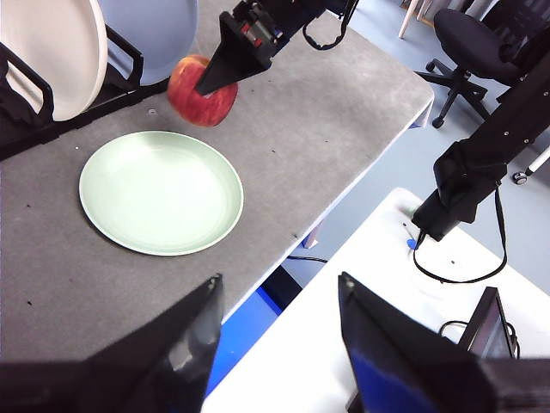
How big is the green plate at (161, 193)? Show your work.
True span ≈ 19.8 cm
Opposite edges: (80, 193), (242, 193)
Apparent span = 242 - 80 = 162 px
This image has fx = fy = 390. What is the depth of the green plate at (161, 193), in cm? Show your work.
Depth = focal length * true span / apparent span = 390 * 19.8 / 162 = 47.7 cm
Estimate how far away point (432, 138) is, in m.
2.283
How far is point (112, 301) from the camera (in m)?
0.423
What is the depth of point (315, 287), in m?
0.512
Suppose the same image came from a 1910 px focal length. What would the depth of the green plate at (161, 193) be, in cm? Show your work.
Depth = focal length * true span / apparent span = 1910 * 19.8 / 162 = 233.4 cm
